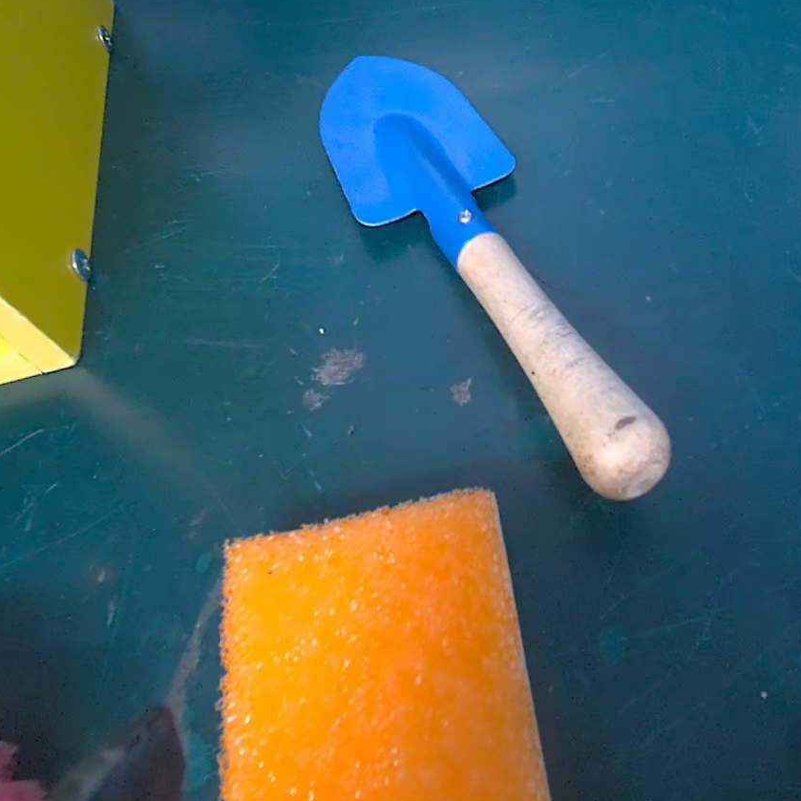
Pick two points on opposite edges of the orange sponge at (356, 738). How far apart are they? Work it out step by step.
Physical size ≈ 6.8 cm
Endpoints: (223, 740), (537, 737)
Apparent size = sqrt((537 - 223)^2 + (740 - 737)^2) = 314 px
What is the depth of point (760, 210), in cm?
22.6
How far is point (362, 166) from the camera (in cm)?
23.8
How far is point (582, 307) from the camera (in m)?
0.210
